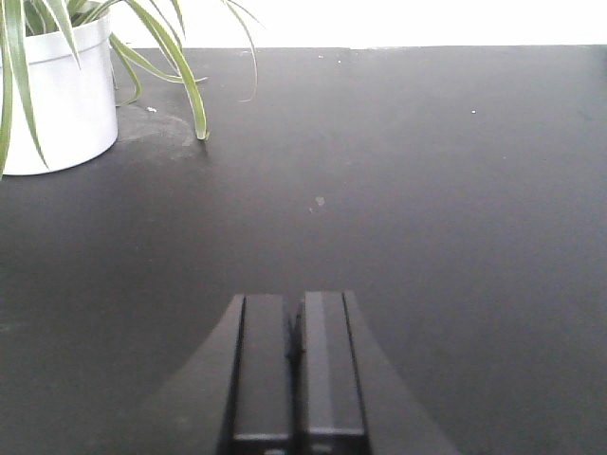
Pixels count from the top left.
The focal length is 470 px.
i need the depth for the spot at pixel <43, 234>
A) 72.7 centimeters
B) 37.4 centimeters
B

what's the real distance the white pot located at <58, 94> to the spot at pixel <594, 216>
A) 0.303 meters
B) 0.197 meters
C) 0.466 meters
C

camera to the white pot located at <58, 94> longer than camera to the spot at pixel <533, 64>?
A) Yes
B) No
B

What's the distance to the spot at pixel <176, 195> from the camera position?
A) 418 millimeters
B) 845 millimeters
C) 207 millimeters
A

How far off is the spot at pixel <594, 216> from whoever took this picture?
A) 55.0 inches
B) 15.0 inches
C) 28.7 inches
B

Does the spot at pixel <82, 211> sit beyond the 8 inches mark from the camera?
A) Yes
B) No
A

